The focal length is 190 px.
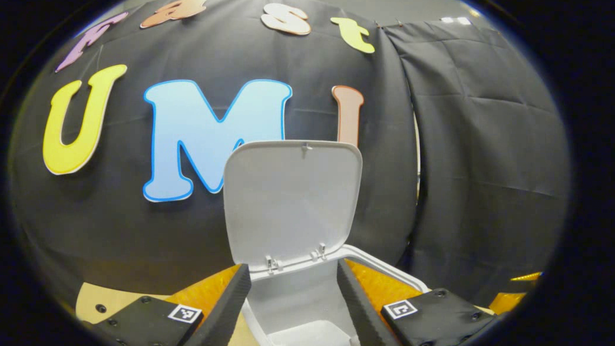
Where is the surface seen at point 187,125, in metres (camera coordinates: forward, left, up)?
(0.321, 0.245, 0.117)

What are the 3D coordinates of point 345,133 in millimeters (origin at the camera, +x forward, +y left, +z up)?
(508, -107, 125)

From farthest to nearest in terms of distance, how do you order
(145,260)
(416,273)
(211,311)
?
(416,273) > (145,260) > (211,311)

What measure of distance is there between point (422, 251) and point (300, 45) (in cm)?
79.9

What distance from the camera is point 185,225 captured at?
324 millimetres

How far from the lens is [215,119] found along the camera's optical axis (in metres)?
0.35

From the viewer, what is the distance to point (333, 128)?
49.3cm

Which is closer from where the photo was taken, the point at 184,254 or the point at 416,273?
the point at 184,254

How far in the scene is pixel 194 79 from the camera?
1.055 feet

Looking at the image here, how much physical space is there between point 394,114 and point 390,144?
119 millimetres

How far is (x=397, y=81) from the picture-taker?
0.55m

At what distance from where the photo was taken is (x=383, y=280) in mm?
100

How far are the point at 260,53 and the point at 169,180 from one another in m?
0.40

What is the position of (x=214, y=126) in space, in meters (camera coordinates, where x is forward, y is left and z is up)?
(0.348, 0.191, 0.113)

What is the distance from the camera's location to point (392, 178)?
22.10 inches

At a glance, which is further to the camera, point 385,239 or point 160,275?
point 385,239

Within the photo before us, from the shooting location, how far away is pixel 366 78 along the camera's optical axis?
0.54m

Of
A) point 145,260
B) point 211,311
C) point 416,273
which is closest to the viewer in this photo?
point 211,311

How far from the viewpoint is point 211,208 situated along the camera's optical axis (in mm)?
340

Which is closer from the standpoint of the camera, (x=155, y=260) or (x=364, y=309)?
(x=364, y=309)

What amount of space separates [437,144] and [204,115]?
638mm

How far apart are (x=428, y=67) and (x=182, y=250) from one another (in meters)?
0.98

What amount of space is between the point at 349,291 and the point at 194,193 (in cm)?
35.1
